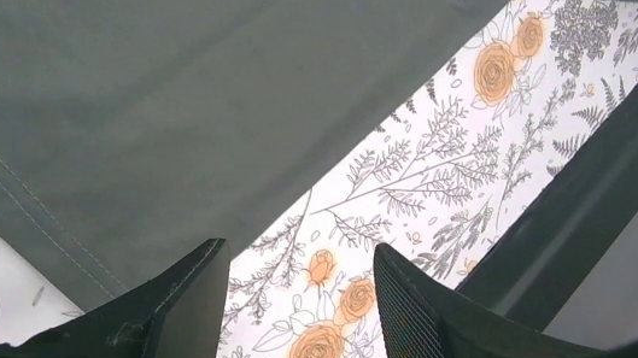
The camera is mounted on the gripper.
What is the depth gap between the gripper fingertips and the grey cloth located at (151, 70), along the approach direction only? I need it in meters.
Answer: About 0.090 meters, forward only.
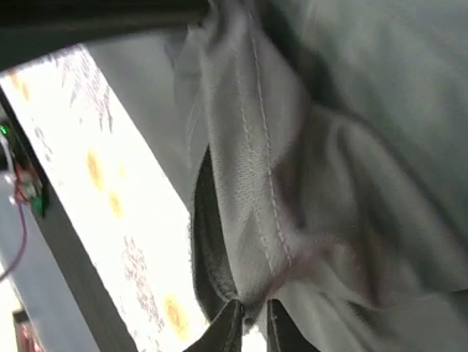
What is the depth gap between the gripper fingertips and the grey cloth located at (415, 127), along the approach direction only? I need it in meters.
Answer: About 0.048 meters, forward only.
